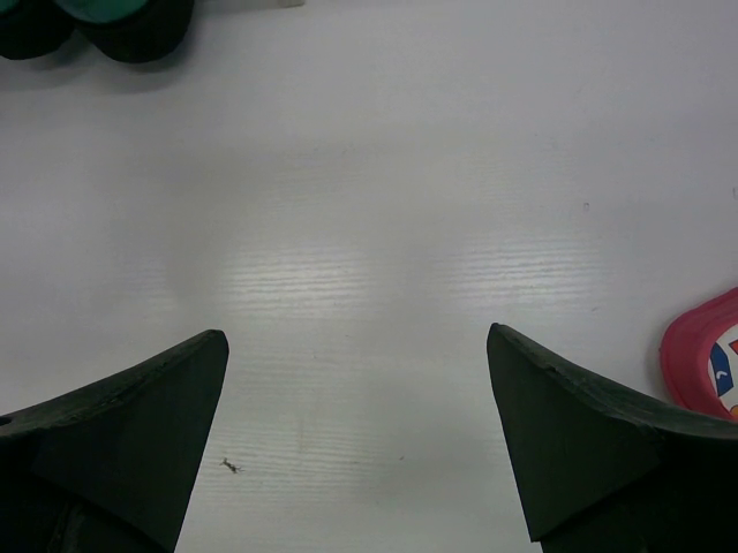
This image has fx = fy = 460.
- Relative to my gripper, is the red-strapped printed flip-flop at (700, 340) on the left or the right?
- Right
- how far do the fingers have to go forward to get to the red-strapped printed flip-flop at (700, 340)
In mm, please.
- Approximately 51 mm
